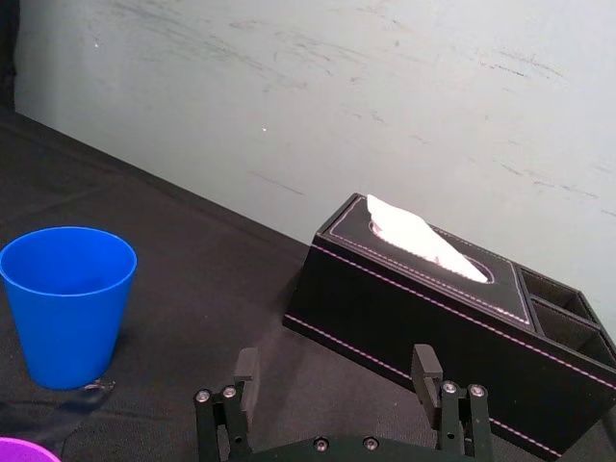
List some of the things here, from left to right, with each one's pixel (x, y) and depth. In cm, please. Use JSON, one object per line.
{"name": "blue plastic cup", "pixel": [67, 289], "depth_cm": 23.7}
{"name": "white tissue", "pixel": [403, 229], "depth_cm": 31.8}
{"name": "black leather tissue box", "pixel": [546, 363], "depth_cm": 26.1}

